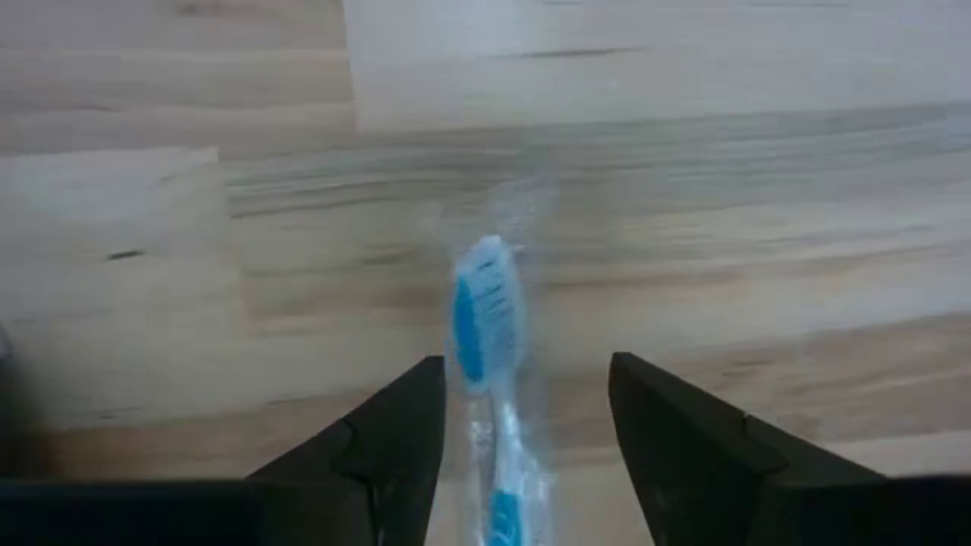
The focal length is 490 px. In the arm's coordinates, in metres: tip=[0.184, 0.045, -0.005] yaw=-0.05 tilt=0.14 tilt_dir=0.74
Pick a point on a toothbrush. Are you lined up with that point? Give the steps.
Toothbrush: pixel (490, 304)
Spot straight below the gripper: (526, 346)
Error right in the picture ≈ -0.010 m
Error up in the picture ≈ 0.014 m
Picture right, in the arm's axes = (cos(yaw), sin(yaw)) = (cos(-0.05), sin(-0.05)) = (0.999, -0.050)
Picture up, in the arm's axes = (-sin(yaw), cos(yaw)) = (0.050, 0.999)
Move = error right × picture right + error up × picture up = -0.010 × (0.999, -0.050) + 0.014 × (0.050, 0.999) = (-0.009, 0.014) m
Goal = tip + move = (0.184, 0.045) + (-0.009, 0.014) = (0.175, 0.059) m
Length of the move = √((-0.009)² + 0.014²) = 0.017 m
Lined up (within 0.02 m)? 0.017 < 0.02, so yes
